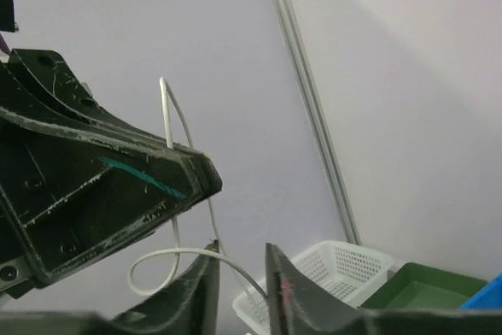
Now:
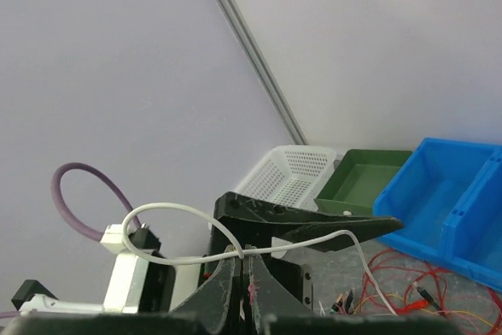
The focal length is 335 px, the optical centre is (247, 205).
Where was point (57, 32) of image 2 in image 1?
[147, 80]
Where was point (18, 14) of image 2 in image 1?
[120, 60]
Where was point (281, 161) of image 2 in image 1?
[328, 256]
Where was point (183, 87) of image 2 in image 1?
[247, 156]
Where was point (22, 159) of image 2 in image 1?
hidden
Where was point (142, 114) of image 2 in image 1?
hidden
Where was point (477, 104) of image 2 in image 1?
out of view
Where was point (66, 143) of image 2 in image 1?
hidden
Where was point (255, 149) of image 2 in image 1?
[304, 236]
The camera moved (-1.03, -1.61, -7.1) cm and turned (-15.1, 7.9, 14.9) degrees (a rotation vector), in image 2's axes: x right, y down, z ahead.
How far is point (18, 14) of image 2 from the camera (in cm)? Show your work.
Same point in image 1: (120, 60)
Lens distortion: small
Corrected for the turn = (120, 60) rotated by (15.1, -7.9, -14.9) degrees = (-18, -21)
Disparity in x = -18 - 18 = -36 px
Pixels from centre = -18 - 247 = -265 px
Depth = (focal length * move right - pixels from centre * move ahead) / disparity = (335 * (-1.03) - (-265) * (-7.1)) / (-36) = (-345.05 - 1881.5) / (-36) = -2226.55 / (-36) = 61.8 cm
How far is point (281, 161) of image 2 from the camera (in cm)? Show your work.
Same point in image 1: (328, 256)
Lens distortion: small
Corrected for the turn = (328, 256) rotated by (15.1, -7.9, -14.9) degrees = (279, 152)
Disparity in y = 152 - 161 = -9 px, too small to triangulate
Depth: about 105.8 cm
